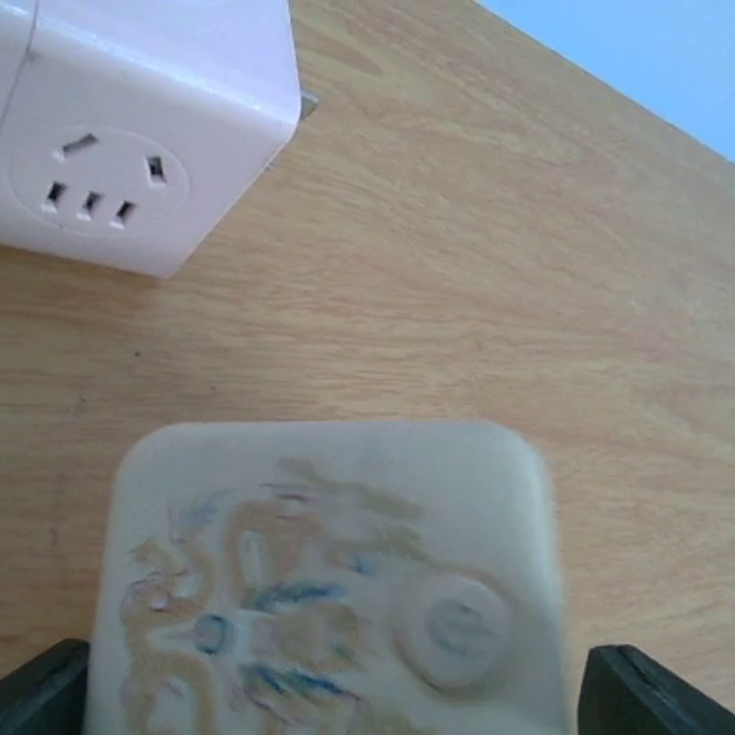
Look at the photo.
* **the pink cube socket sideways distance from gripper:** Left 43 mm.
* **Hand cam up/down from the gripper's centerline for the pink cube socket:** Up.
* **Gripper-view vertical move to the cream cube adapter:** Up.
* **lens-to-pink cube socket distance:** 110 mm.
